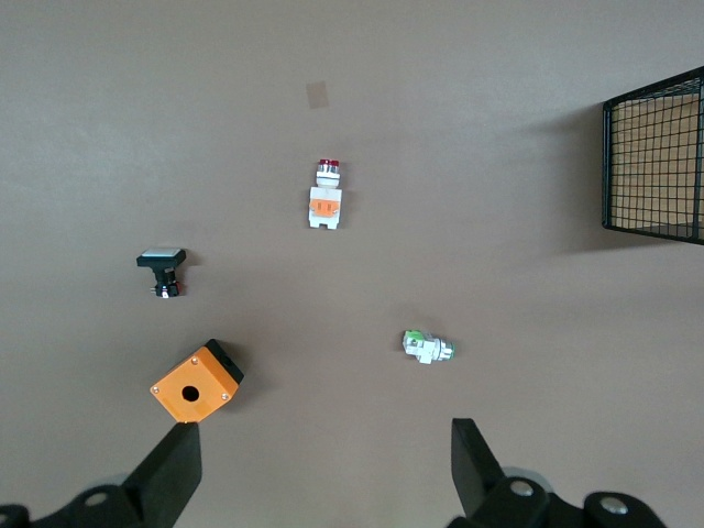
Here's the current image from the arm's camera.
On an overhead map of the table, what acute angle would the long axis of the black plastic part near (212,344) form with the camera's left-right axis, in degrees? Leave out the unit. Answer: 49
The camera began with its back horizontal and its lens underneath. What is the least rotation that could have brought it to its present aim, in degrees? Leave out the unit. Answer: 10
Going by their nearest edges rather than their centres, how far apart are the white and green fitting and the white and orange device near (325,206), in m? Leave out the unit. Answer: 0.163
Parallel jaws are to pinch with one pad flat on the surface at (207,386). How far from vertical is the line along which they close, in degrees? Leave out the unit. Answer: 3
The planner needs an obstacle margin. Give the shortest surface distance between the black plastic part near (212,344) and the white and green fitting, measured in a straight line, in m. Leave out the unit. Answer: 0.218
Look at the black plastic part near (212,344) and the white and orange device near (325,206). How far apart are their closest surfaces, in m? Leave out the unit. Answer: 0.205
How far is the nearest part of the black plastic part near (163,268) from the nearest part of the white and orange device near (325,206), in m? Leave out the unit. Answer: 0.167
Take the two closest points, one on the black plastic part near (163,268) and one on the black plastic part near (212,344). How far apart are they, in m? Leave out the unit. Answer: 0.073
